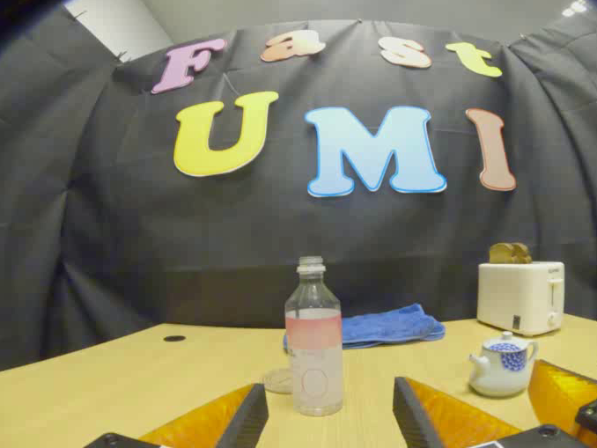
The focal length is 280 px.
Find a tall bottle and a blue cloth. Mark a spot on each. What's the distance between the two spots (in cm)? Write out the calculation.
Tall bottle: pixel (311, 304), depth ≈ 30.2 cm
Blue cloth: pixel (405, 325), depth ≈ 61.7 cm
Offset across the image ≈ 23.4 cm
Depth offset = 61.7 − 30.2 = 31.5 cm
Distance = √(offset across the image² + depth offset²) = √(23.4² + 31.5²) = 39.2 cm
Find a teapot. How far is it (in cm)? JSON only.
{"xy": [503, 364], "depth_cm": 27.0}
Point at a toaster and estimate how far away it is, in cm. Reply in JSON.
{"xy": [519, 287], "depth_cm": 49.5}
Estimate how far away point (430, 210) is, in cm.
72.1
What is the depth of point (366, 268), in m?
0.73
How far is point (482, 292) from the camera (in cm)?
65.2
